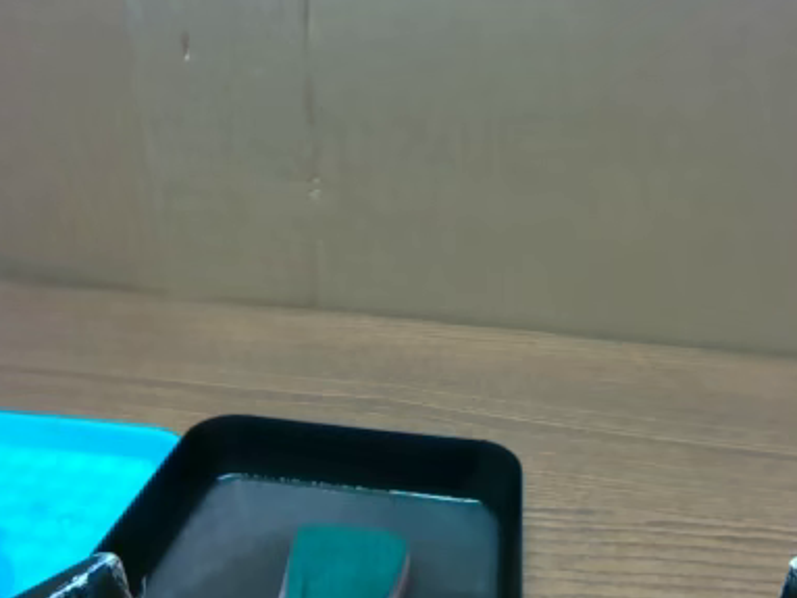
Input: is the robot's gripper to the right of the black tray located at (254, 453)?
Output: yes
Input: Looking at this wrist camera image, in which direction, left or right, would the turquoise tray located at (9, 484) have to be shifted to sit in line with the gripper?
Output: right
